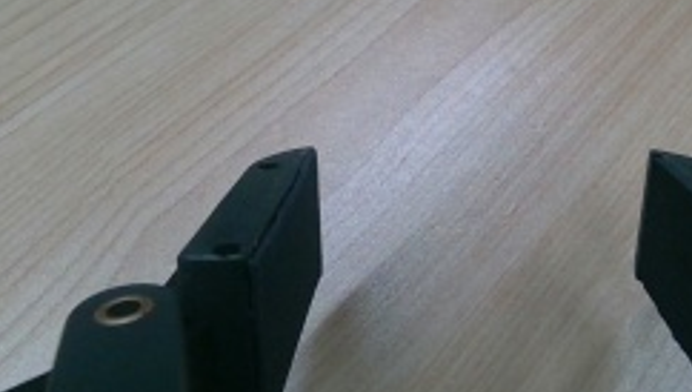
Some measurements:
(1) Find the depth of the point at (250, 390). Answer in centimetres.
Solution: Its depth is about 7.3 cm.
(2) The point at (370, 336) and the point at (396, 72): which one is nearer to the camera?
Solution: It's the point at (370, 336).
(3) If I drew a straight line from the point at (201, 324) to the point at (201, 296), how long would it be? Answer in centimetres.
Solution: Best guess: 0.3 cm.
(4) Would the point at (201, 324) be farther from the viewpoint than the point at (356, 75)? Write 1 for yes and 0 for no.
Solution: 0
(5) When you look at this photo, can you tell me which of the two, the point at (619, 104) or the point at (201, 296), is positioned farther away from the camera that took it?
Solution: The point at (619, 104).
